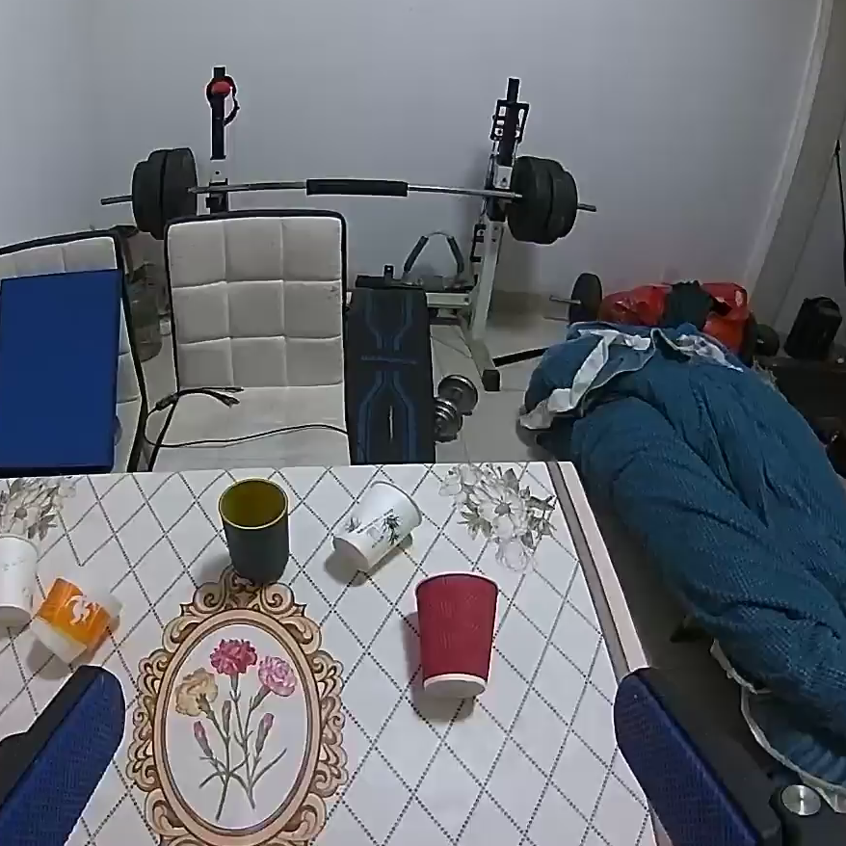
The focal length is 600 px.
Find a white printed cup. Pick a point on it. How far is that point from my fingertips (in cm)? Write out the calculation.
Where the fingertips would meet: at (370, 665), depth: about 12.9 cm
White printed cup: at (384, 514), depth: about 65.2 cm
Forward = object depth - fingertip depth = 65.2 - 12.9 = 52.3 cm
Right of the fingertips: about 2.0 cm
Down from the fingertips: about -2.3 cm
Total distance = sqrt(forward^2 + right^2 + down^2) = sqrt(52.3^2 + 2.0^2 + (-2.3)^2) = 52.4 cm
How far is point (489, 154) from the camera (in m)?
1.959
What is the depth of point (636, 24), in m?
1.513
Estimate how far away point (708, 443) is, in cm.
142.0
